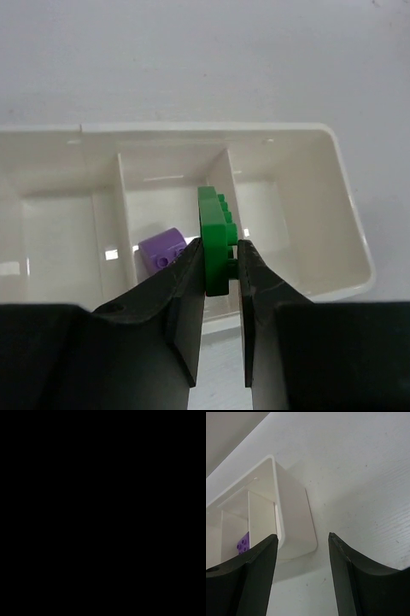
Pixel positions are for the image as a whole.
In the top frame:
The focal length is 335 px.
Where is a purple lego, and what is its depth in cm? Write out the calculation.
Pixel: (163, 248)
Opposite edges: (142, 261), (182, 236)
Span in the image = sqrt((182 - 142)**2 + (261 - 236)**2) = 47 px
Real span ~ 3.7 cm
Depth = focal length * real span / span in the image = 335 * 3.7 / 47 = 26.4 cm
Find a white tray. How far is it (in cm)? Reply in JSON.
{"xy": [349, 231], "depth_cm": 27.4}
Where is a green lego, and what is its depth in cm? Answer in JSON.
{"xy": [214, 238], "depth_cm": 13.2}
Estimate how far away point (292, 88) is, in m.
0.41
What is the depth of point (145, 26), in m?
0.36
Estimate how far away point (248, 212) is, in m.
0.34
